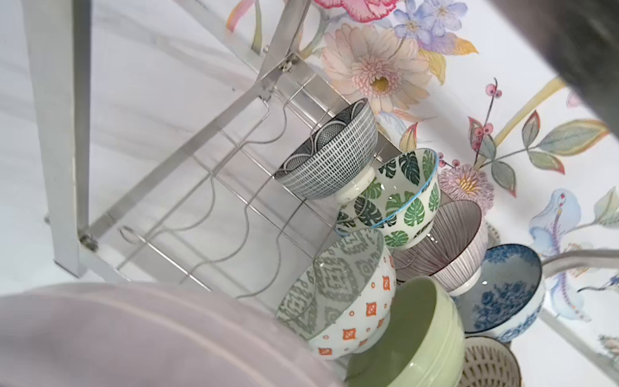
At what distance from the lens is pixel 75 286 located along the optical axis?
0.075 metres

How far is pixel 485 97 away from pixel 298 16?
0.225 meters

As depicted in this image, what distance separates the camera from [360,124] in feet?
1.152

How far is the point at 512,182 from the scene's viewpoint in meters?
0.497

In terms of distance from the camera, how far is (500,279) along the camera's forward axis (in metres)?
0.429

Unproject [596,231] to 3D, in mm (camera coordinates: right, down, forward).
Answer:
(385, 46, 475)

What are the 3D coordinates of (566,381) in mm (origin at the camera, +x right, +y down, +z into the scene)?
(363, 248, 489)

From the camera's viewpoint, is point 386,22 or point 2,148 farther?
point 386,22

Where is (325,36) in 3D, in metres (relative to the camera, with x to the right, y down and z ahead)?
(0.024, -0.177, 0.511)

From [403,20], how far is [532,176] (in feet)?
0.790

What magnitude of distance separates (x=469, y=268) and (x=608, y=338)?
0.422 metres

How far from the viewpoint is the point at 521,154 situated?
0.472 m

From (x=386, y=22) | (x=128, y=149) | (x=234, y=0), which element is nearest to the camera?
(x=128, y=149)

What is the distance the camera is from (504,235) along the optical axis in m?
0.549

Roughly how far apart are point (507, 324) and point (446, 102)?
261 mm

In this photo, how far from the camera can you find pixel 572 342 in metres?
0.556

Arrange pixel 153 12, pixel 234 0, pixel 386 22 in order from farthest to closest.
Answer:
pixel 234 0, pixel 153 12, pixel 386 22

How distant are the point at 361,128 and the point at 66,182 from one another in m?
0.213

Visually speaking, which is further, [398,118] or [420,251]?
[398,118]

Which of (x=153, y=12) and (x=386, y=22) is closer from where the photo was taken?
(x=386, y=22)

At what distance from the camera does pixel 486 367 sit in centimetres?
32.4

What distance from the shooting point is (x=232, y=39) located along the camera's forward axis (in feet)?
1.838

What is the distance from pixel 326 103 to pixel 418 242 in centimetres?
19.1
